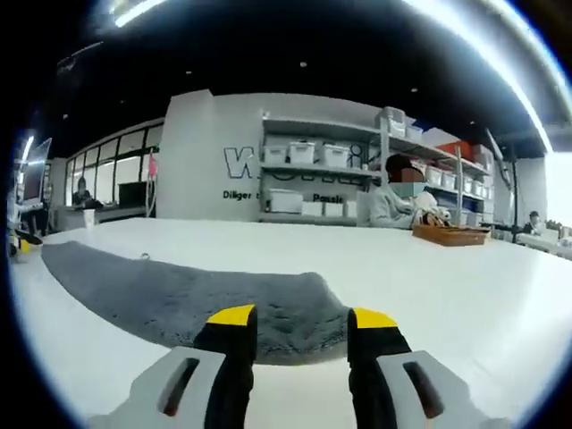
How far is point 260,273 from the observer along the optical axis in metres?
0.316

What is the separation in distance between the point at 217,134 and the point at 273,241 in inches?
101.68

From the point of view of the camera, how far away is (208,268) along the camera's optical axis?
0.310 metres

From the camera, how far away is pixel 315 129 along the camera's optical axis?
2.205 meters

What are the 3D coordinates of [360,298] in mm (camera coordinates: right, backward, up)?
(88, -235, -102)

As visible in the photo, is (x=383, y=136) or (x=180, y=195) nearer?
(x=383, y=136)

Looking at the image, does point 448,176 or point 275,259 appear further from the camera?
point 448,176

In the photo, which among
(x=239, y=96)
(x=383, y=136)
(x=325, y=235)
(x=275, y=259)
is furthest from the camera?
(x=239, y=96)

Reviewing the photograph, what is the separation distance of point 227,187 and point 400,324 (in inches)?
107.51

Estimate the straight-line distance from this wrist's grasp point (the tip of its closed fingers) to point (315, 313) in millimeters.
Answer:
73

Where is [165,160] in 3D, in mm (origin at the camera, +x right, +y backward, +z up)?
(-2013, -2299, 972)

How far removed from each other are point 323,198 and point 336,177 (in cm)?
37.6

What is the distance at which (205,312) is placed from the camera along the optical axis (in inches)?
6.75

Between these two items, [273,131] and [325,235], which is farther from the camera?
[273,131]

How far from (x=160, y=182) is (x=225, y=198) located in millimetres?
1140

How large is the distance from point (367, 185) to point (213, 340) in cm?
289.7

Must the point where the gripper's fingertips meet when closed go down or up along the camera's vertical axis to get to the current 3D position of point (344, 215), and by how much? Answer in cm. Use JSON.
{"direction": "up", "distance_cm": 15.3}

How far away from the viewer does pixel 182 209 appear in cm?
248.8

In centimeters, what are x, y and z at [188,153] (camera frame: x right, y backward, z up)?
(-162.9, -237.8, 105.6)

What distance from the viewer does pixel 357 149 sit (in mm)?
2639

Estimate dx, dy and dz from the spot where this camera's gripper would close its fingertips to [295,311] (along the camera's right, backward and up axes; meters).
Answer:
(-0.012, -0.063, -0.040)

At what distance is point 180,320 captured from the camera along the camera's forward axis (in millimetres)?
148

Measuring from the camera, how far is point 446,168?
8.777 ft

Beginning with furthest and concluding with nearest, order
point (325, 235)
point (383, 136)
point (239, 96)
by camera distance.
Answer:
point (239, 96) → point (383, 136) → point (325, 235)

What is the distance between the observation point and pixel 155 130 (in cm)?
276.9

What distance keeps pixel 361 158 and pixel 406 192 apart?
155.0 centimetres

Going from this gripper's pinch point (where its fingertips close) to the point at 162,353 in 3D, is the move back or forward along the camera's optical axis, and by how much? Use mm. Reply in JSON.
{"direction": "back", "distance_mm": 30}
